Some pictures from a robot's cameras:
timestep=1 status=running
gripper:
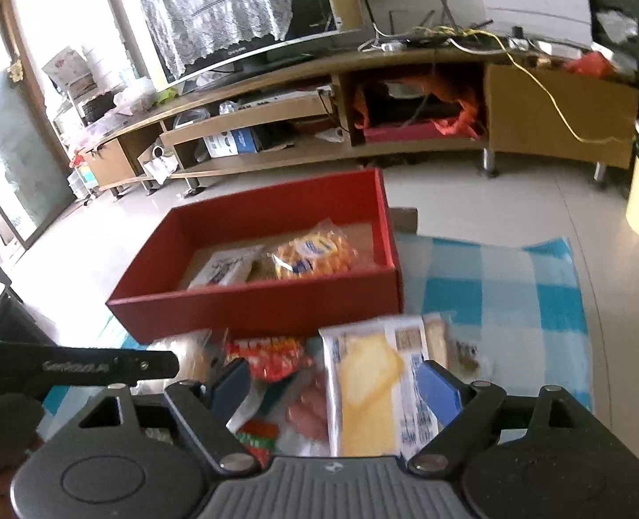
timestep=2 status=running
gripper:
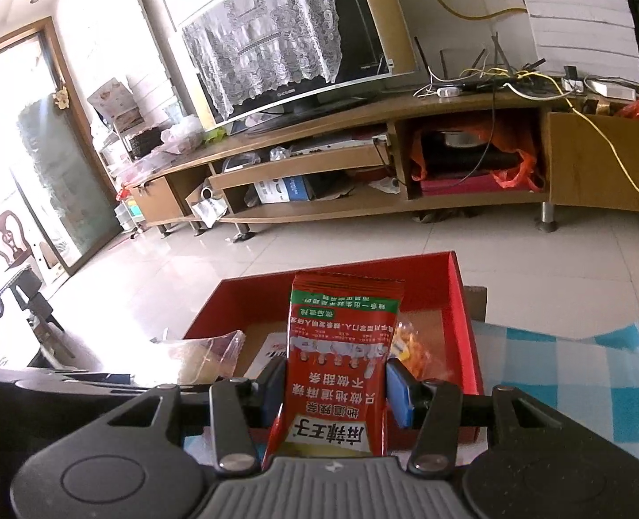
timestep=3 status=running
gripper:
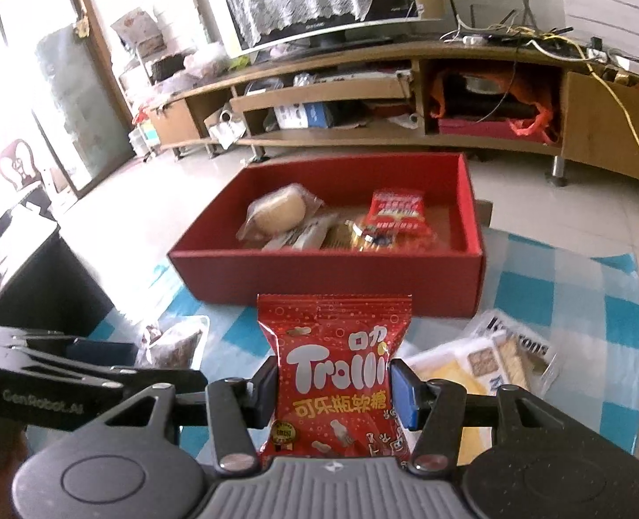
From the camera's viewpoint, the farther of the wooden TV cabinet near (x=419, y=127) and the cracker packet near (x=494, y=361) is the wooden TV cabinet.
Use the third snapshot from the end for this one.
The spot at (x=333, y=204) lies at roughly 0.406 m from the camera.
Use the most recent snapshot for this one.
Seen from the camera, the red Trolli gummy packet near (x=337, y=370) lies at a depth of 0.129 m.
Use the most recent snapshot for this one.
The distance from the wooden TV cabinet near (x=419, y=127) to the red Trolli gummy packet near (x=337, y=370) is 0.916 m.
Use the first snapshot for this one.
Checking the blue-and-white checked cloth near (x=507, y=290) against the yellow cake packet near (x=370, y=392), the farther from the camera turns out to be the blue-and-white checked cloth.
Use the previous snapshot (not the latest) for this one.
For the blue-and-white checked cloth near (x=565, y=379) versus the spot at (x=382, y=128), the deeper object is the spot at (x=382, y=128).
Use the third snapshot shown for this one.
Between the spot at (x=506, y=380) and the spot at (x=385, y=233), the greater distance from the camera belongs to the spot at (x=385, y=233).
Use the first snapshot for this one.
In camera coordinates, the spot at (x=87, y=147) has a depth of 1.381 m.
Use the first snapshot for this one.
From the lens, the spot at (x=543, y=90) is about 0.585 m away.
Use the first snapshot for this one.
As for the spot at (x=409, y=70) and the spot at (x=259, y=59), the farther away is the spot at (x=259, y=59).
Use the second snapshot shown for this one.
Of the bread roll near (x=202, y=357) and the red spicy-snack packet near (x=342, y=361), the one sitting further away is the bread roll.
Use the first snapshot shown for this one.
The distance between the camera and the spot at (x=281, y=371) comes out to 0.234 m.
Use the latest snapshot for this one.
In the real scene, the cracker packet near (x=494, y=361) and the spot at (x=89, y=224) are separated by 2.081 m, point to point.
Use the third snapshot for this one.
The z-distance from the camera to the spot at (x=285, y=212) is 0.365 m.
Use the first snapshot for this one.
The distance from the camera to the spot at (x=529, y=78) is 0.584 m.
